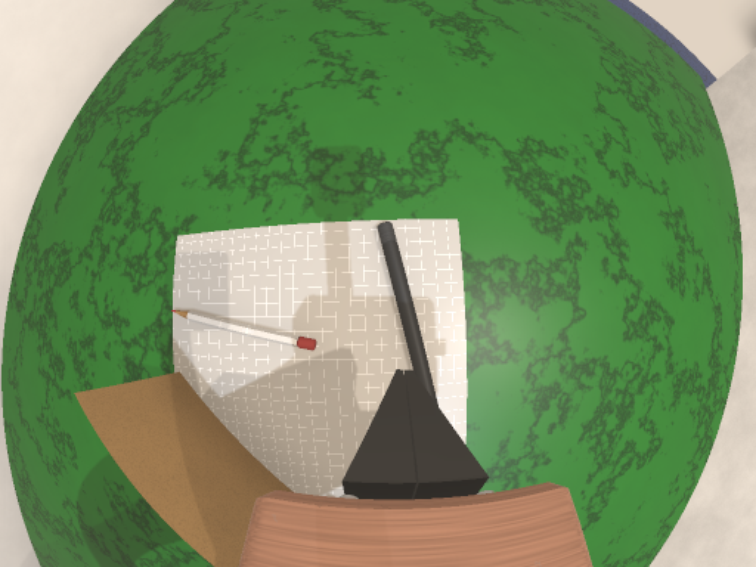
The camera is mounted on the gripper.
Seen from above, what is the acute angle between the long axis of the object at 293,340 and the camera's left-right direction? 9 deg.
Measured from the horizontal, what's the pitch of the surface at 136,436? 90 deg.
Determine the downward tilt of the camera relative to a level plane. 83 deg.
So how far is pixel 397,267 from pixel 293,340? 3.1 inches.
